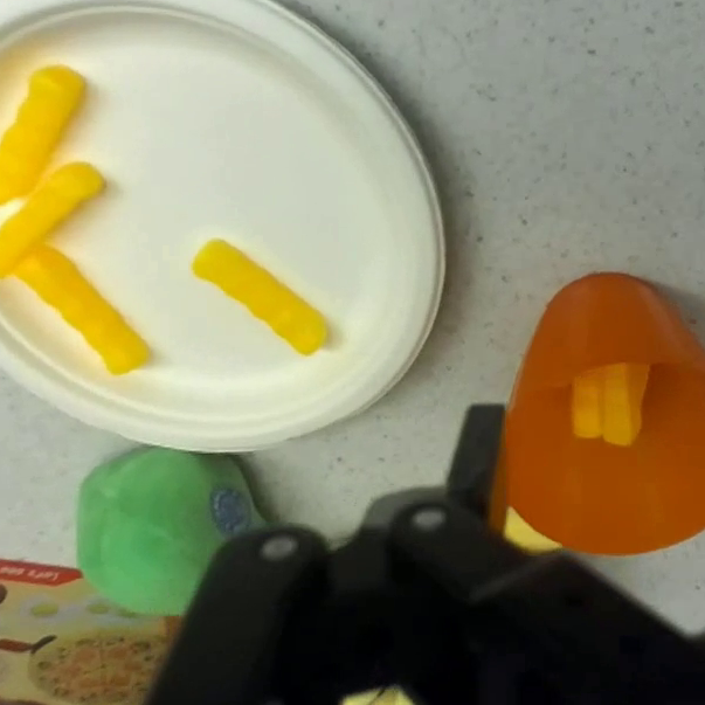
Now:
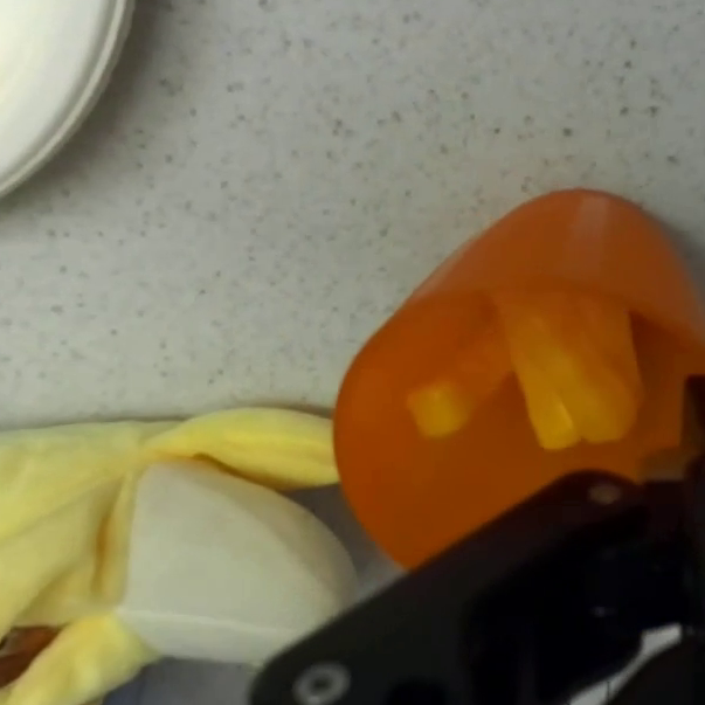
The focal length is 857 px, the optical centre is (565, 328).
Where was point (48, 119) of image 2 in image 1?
[392, 366]
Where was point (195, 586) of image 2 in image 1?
hidden
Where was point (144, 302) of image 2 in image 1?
[433, 449]
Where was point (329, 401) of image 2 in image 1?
hidden
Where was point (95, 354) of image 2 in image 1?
[403, 483]
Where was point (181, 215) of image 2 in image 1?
[455, 398]
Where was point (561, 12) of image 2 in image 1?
[683, 259]
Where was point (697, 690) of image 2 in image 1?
on the gripper
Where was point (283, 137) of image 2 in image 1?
[516, 348]
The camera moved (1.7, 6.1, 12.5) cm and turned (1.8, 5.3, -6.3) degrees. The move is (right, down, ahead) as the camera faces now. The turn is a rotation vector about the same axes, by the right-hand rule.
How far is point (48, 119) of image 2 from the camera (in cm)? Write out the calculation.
Same point in image 1: (392, 366)
Lens distortion: small
Without the rotation = (392, 366) rotated by (-1.8, -5.3, 6.3) degrees = (303, 370)
Shift in x = 303 − 48 = 255 px
Pixels from centre = 303 − 565 = -262 px
Depth = (focal length × move right − pixels from centre × move ahead) ÷ shift = (857 × 1.7 − (-262) × 12.5) ÷ 255 = (1456.9 − (-3275)) ÷ 255 = 4731.9 ÷ 255 = 18.6 cm
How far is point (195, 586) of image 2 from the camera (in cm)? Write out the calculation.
Same point in image 1: hidden, so can't triangulate
Depth by eye ≈ 21.0 cm
